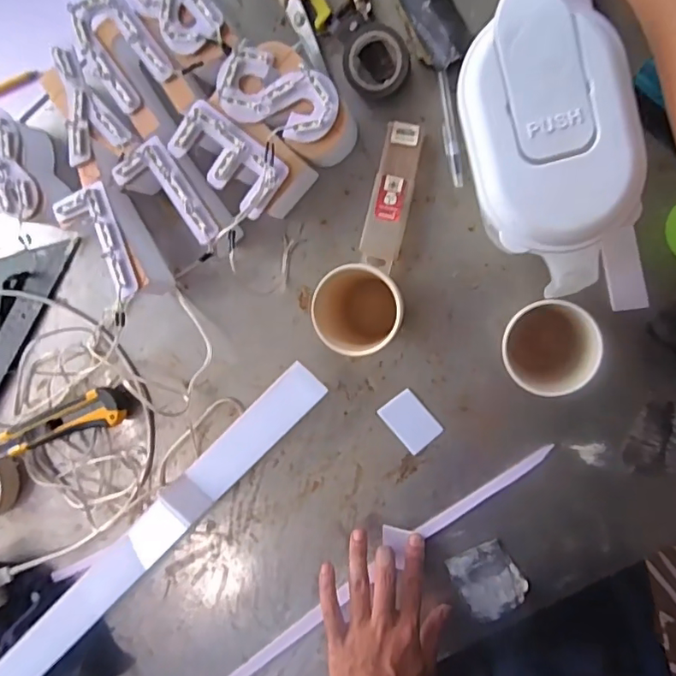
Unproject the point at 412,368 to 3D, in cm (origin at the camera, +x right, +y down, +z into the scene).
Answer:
(7.5, 2.9, 50.6)

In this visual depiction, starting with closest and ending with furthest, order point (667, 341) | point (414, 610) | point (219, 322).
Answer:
1. point (667, 341)
2. point (414, 610)
3. point (219, 322)

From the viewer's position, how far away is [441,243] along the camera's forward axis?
0.490 m

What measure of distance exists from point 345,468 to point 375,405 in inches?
2.84

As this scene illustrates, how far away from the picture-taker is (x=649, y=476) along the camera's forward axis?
0.446 meters

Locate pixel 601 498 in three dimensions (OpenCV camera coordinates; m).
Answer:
(0.247, 0.149, 0.467)

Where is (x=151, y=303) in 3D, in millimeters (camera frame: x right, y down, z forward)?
(-190, -37, 569)

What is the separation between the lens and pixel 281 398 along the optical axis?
50.9cm

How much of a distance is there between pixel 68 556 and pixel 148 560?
12.4cm

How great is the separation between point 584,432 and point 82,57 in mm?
581

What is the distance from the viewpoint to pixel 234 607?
1.908 feet

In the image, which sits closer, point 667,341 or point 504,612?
point 667,341

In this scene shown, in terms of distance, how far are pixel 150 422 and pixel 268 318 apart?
17.0 cm

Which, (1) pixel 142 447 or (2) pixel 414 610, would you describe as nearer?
(2) pixel 414 610

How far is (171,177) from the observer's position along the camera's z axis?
1.642ft

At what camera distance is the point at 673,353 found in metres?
0.430

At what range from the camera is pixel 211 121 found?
48.3 centimetres

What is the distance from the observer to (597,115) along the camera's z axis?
27.9 centimetres

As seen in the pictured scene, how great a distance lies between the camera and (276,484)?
552mm

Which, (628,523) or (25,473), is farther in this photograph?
(25,473)

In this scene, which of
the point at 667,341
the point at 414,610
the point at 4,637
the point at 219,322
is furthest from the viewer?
the point at 4,637

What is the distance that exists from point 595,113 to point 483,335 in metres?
0.240

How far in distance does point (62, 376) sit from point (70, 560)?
212 mm
